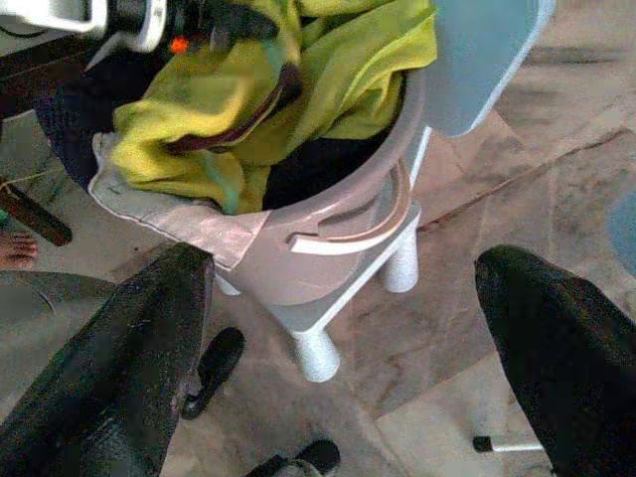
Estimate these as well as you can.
**Depth comparison between pixel [277, 95] and pixel [561, 239]: which is farther?**
pixel [561, 239]

**Is pixel [343, 76] or is pixel [200, 258] the farther one from the camera?**
pixel [343, 76]

**Give me the depth of pixel [536, 227]. Give it in mm. Digits only.**
857

**what depth is pixel [249, 453] at
Give it in mm. Digits only.**
709

**What distance is there between pixel [159, 22] and pixel [561, 239] (mm)? Digits only.**
851

**What's the camera's distance to pixel [159, 22] (mm)? Digits only.**
273

**Distance of pixel [249, 453] relative to pixel [277, 95] (mm)? Digits only.**
633

